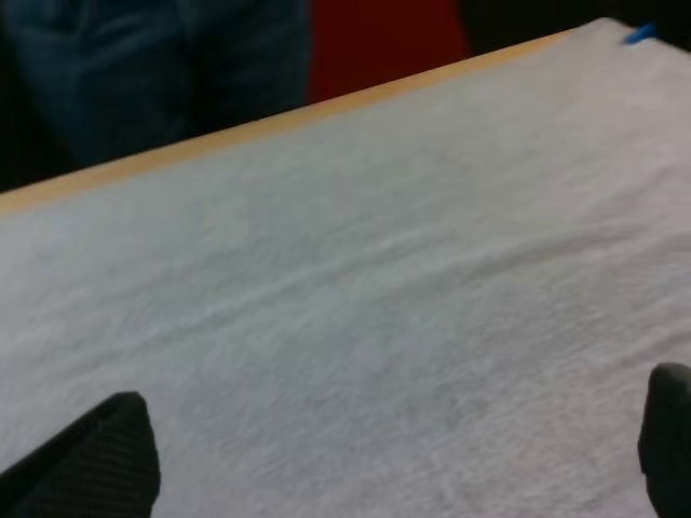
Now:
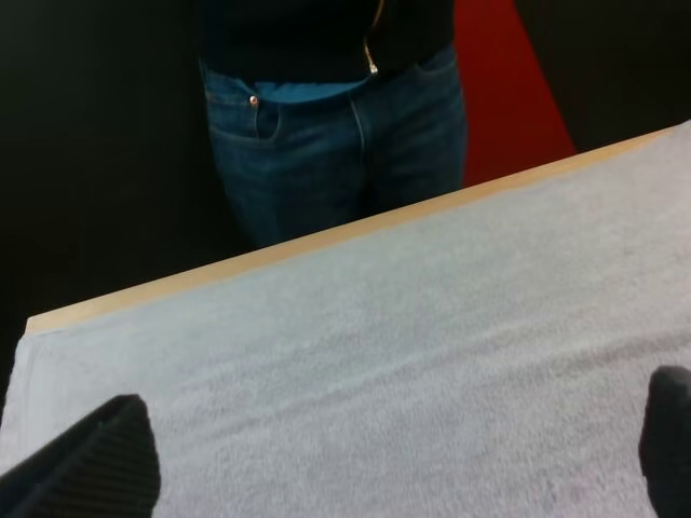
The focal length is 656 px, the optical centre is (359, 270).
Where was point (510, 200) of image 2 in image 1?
[406, 103]
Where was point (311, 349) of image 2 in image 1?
[185, 269]
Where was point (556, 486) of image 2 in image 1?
[460, 401]
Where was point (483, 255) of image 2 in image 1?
[378, 161]
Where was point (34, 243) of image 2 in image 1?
out of view
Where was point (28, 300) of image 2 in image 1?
out of view
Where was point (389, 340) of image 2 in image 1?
[275, 256]
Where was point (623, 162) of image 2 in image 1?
[522, 63]
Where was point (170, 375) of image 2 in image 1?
[13, 305]
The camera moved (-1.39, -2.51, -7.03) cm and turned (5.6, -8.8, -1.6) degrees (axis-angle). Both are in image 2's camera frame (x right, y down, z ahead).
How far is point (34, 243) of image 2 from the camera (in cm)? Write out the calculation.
In image 1: out of view, so can't triangulate
Depth ≈ 102.0 cm
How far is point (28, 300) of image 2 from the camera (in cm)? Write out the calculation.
In image 1: out of view, so can't triangulate
Depth ≈ 105.6 cm
